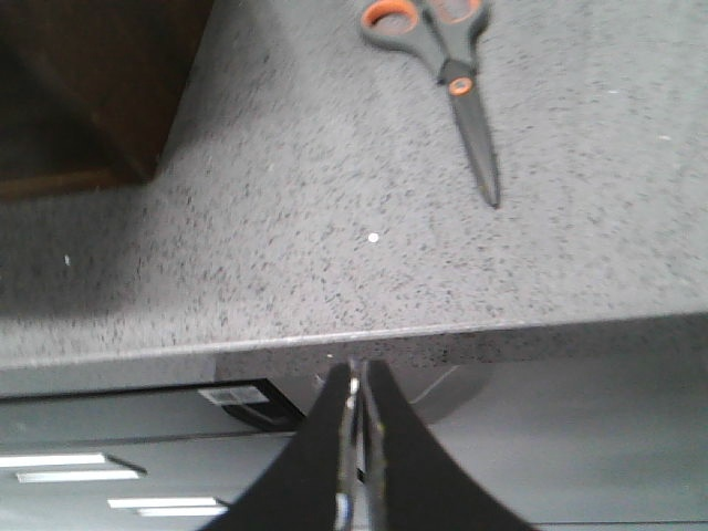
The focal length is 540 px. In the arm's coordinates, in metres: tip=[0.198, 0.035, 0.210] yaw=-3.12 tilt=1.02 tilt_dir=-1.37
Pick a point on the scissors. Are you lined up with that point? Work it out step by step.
Scissors: pixel (438, 35)
Where the gripper would land if lowered vertically: (442, 500)
Offset right in the image ≈ 0.031 m
Offset up in the image ≈ 0.255 m
Image right, in the arm's axes = (cos(yaw), sin(yaw)) = (cos(-3.12), sin(-3.12)) = (-1.000, -0.022)
Image up, in the arm's axes = (-sin(yaw), cos(yaw)) = (0.022, -1.000)
Move = offset right × image right + offset up × image up = 0.031 × (-1.000, -0.022) + 0.255 × (0.022, -1.000) = (-0.025, -0.256) m
New position = tip + move = (0.198, 0.035) + (-0.025, -0.256) = (0.173, -0.221) m
Length of the move = √((-0.025)² + (-0.256)²) = 0.257 m
Lined up (within 0.02 m)? 0.257 ≥ 0.02, so no
